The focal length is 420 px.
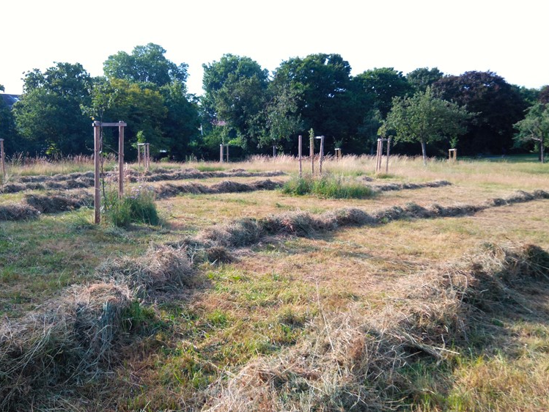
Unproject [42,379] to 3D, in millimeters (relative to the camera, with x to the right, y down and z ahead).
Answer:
(-1334, 995, 2413)

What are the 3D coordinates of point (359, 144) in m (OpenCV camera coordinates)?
(7.15, -5.15, 35.38)

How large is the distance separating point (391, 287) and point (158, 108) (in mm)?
25412

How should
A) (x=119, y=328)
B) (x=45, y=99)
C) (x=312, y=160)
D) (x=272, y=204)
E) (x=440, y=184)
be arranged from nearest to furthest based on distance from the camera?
(x=119, y=328)
(x=272, y=204)
(x=312, y=160)
(x=440, y=184)
(x=45, y=99)

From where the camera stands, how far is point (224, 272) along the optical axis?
4.45m

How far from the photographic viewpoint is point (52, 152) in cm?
2271

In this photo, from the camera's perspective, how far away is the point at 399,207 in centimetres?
892

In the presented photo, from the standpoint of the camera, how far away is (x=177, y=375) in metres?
2.57

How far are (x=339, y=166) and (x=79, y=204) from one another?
1233cm

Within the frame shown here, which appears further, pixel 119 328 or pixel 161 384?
pixel 119 328

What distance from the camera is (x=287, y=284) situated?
162 inches

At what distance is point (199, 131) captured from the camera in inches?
1315

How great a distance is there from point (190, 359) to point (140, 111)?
2496 centimetres

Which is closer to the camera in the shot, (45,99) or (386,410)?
(386,410)

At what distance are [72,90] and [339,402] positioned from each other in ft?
80.8

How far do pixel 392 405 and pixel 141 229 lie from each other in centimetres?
497

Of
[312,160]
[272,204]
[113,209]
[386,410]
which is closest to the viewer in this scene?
[386,410]

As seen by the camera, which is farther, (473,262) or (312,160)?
(312,160)

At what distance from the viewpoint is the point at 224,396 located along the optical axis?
2.26m

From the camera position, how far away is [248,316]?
3.38 meters

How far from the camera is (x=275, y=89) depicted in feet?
102

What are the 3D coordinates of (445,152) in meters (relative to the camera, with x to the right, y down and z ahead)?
(15.61, -4.93, 38.45)

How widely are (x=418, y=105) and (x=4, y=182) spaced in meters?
22.1
